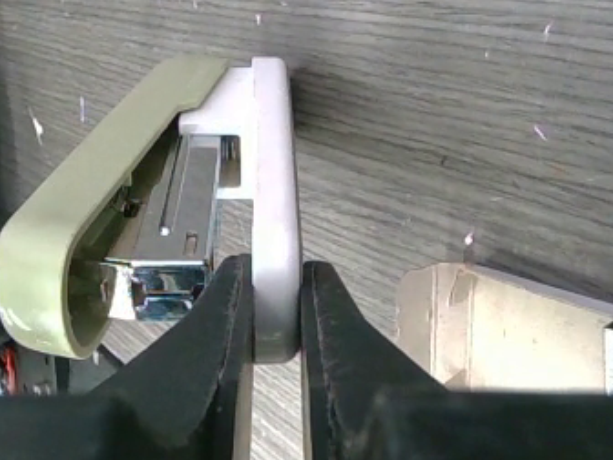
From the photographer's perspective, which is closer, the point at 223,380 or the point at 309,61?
the point at 223,380

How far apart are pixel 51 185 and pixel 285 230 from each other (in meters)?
0.049

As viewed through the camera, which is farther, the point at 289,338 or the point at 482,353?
the point at 482,353

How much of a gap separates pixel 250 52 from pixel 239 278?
11.2 cm

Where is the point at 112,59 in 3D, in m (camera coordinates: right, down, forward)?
(-0.080, -0.071, 0.291)

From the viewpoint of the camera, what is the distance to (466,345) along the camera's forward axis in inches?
7.10

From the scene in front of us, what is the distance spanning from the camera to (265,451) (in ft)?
0.881

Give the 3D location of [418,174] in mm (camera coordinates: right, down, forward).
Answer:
(28, -14, 183)

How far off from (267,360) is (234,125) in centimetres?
6.5

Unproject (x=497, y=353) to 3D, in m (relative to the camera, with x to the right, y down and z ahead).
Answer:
(0.046, 0.029, 0.175)

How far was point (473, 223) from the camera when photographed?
0.571 ft

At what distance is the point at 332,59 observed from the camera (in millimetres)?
196

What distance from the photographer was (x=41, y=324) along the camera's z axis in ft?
0.420

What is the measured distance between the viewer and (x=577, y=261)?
0.156m

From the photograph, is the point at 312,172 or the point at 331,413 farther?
the point at 312,172

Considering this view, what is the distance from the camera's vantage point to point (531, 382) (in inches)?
6.70

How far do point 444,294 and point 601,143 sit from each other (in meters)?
0.052

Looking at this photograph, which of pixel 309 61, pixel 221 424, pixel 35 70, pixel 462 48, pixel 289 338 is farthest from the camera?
pixel 35 70

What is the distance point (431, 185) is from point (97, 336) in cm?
9.0

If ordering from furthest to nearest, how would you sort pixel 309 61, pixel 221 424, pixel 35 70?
pixel 35 70 > pixel 309 61 > pixel 221 424

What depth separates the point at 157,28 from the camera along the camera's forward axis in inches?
10.26

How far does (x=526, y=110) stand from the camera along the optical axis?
156 millimetres

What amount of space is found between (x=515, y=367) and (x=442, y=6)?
0.285 ft
